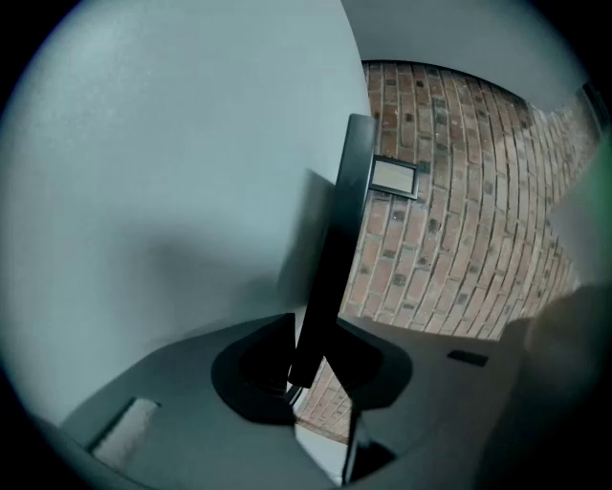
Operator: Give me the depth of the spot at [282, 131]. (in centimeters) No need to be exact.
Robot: 6
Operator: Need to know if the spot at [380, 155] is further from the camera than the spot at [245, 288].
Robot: yes
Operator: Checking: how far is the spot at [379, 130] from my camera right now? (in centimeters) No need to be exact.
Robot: 38
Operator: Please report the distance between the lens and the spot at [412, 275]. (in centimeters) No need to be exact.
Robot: 39
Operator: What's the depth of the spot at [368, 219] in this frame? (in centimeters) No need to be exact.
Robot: 44
